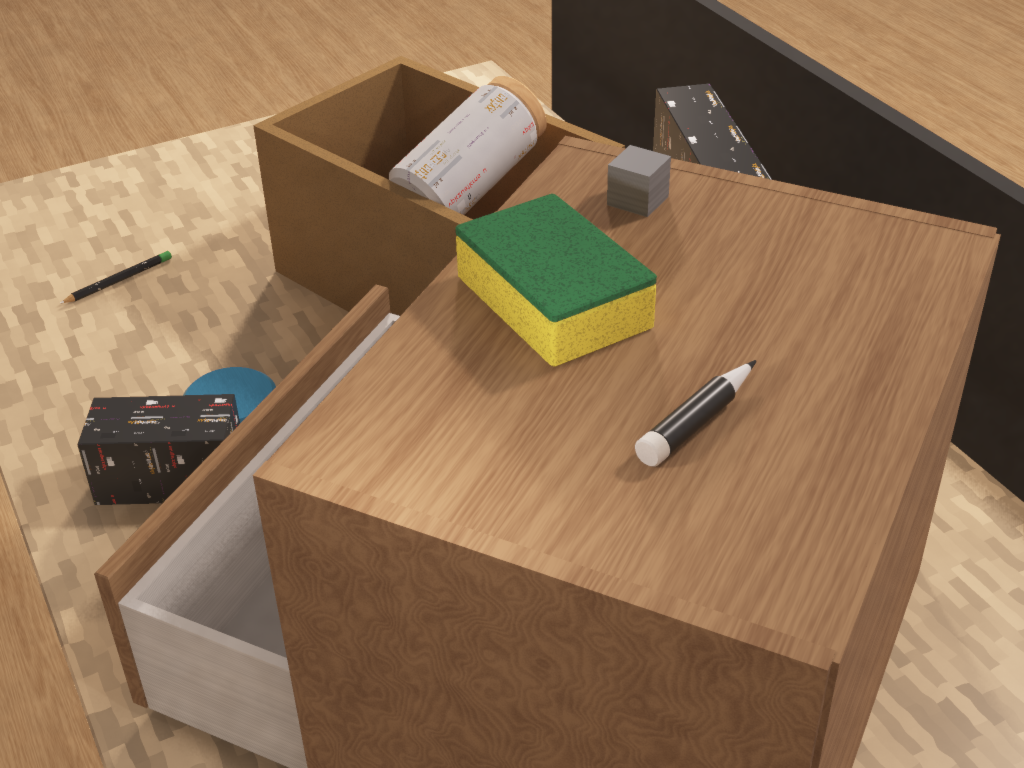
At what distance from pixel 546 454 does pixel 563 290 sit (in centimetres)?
10.5

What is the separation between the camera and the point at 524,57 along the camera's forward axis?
12.505 ft

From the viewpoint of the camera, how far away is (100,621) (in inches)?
41.42

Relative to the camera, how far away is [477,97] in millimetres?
1249

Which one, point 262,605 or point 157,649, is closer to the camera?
point 157,649

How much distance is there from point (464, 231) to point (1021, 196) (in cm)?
58.8

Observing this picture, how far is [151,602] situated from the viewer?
92.3cm

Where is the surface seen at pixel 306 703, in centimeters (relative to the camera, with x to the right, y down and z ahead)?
(-12.5, 19.4, 82.6)

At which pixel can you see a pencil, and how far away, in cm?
[118,277], 141.0 cm

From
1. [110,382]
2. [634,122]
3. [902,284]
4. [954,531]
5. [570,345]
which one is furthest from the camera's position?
[634,122]

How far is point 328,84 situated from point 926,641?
117.28 inches

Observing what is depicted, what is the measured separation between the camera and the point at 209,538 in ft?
3.182

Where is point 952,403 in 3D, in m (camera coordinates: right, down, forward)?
(0.286, 0.013, 0.885)

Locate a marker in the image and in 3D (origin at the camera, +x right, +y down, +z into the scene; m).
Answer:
[690, 416], at (0.095, 0.017, 0.721)

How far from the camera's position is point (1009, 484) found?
1293mm

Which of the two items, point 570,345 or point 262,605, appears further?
point 262,605

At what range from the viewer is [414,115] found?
4.744 ft

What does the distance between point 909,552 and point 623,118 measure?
0.973 m

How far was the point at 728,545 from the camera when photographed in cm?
66.8
